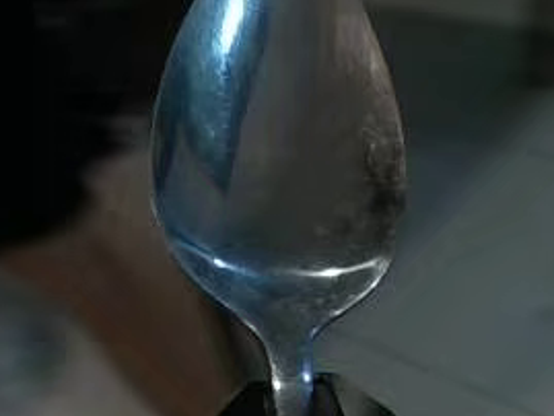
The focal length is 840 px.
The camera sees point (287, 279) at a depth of 124 mm.
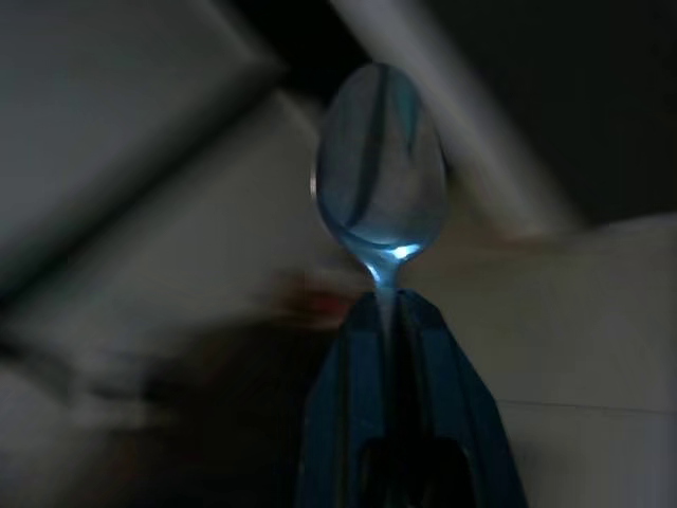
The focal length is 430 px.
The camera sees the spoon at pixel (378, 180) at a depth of 128 mm.
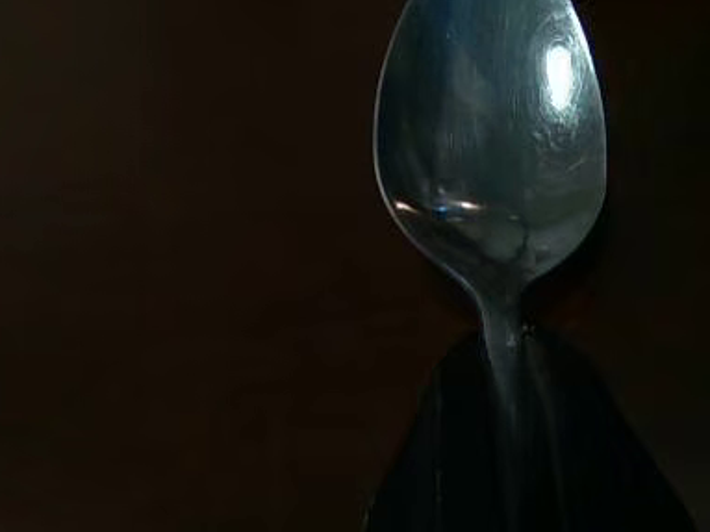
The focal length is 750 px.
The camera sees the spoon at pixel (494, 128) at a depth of 114 mm.
